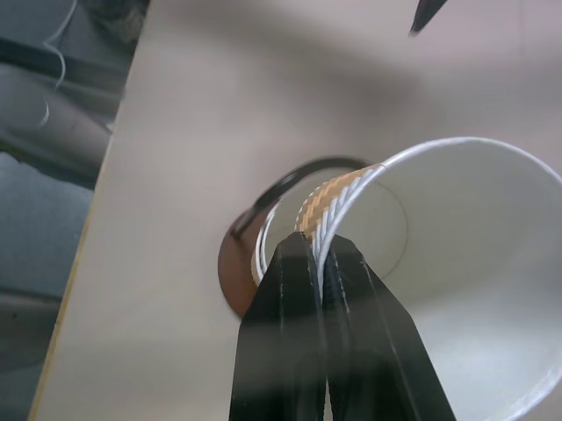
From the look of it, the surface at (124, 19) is 90 cm from the camera.
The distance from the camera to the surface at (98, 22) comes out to 88 cm.
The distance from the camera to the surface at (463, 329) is 11 cm.
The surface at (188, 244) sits 27 cm from the camera.
